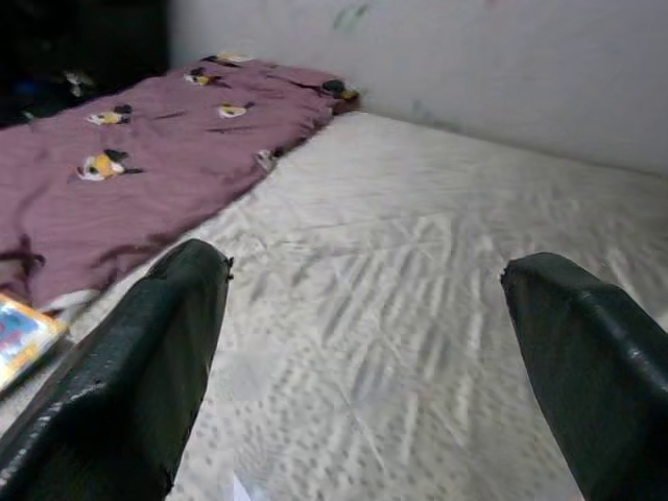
The depth at the spot at (488, 258) is 31.6 inches.
The camera sees the spot at (27, 209) at a depth of 29.0 inches.
The estimated depth of the spot at (418, 353) from the camera is 23.3 inches.
Between the spot at (285, 468) and the spot at (332, 116), the one lying at greater depth is the spot at (332, 116).
The picture puts the spot at (41, 213) at a depth of 28.9 inches.
The range from the camera to the spot at (565, 219) is 37.8 inches.
The direct distance between the spot at (418, 353) and the spot at (488, 258) works out to 11.9 inches.
